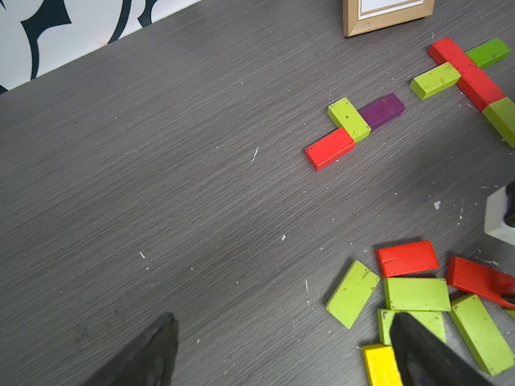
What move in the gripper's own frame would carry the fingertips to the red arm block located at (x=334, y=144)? right by 0.071 m / up by 0.010 m / forward by 0.235 m
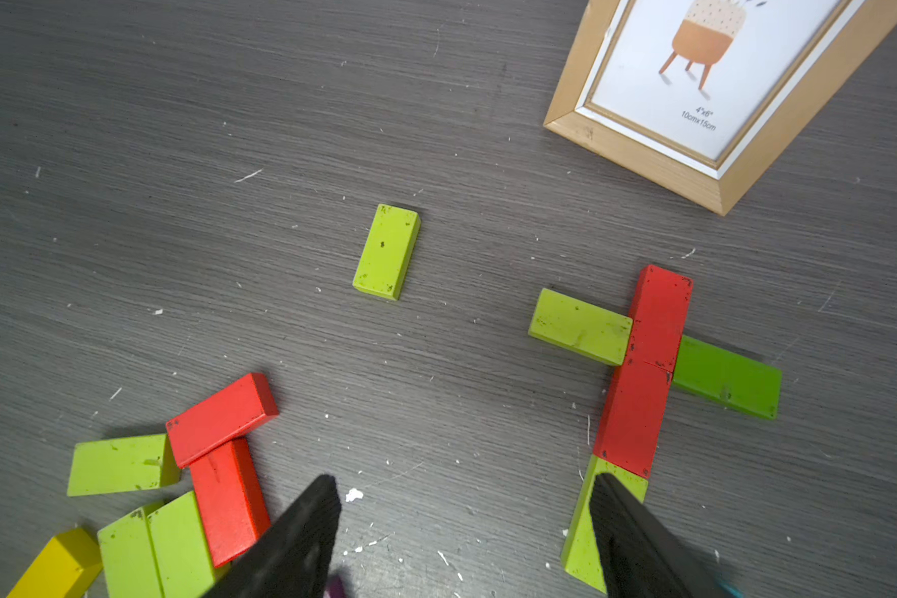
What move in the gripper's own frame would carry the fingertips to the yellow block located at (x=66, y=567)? left by 0.240 m / down by 0.136 m / forward by 0.048 m
